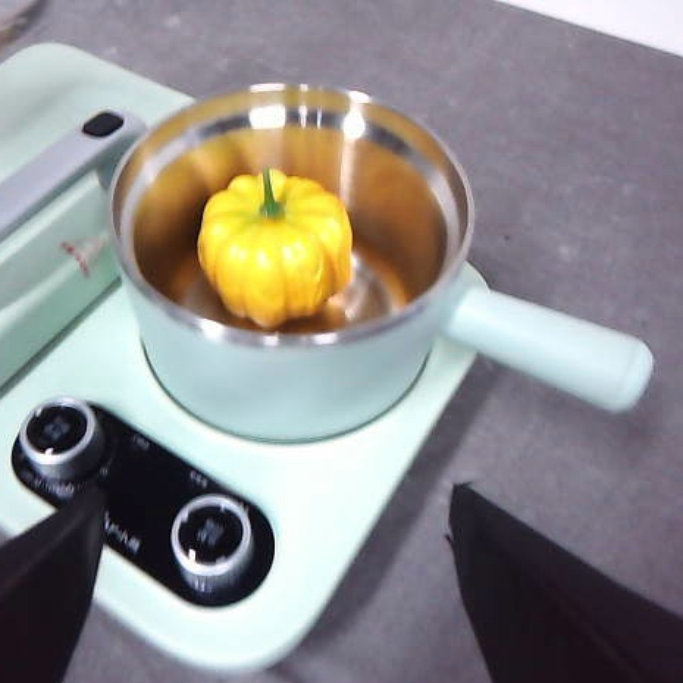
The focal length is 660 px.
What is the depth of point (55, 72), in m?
0.423
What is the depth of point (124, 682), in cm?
30.6
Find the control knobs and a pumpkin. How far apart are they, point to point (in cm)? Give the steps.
Control knobs: at (212, 535), depth ≈ 26.8 cm
Pumpkin: at (276, 247), depth ≈ 31.6 cm
Offset across the image ≈ 12.7 cm
Depth offset = 31.6 − 26.8 = 4.8 cm
Distance = √(offset across the image² + depth offset²) = √(12.7² + 4.8²) = 13.6 cm
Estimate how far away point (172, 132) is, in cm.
31.2
